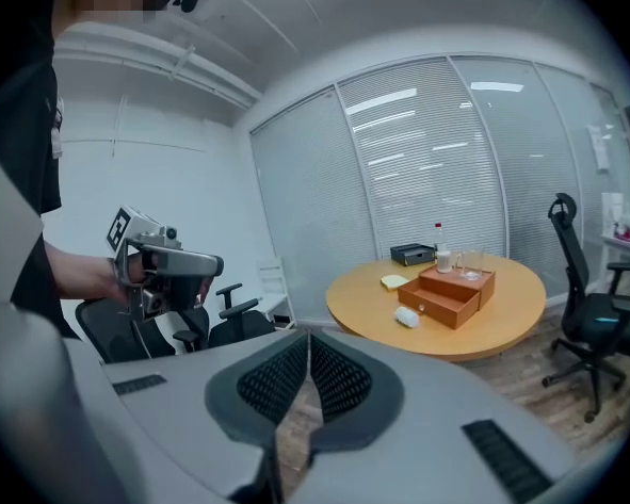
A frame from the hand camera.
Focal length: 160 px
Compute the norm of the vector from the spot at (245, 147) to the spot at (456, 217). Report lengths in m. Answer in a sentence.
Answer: Between the spot at (245, 147) and the spot at (456, 217), the distance is 2.3 m.
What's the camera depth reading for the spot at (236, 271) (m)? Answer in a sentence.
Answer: Relative to the camera, the spot at (236, 271) sits at a depth of 1.6 m.
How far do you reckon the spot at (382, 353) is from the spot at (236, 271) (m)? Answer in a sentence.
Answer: The estimated distance from the spot at (236, 271) to the spot at (382, 353) is 1.8 m.
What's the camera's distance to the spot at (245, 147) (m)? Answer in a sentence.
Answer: Along the camera's viewing axis, the spot at (245, 147) is 1.7 m out.
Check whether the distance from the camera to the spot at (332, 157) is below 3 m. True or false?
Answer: True.
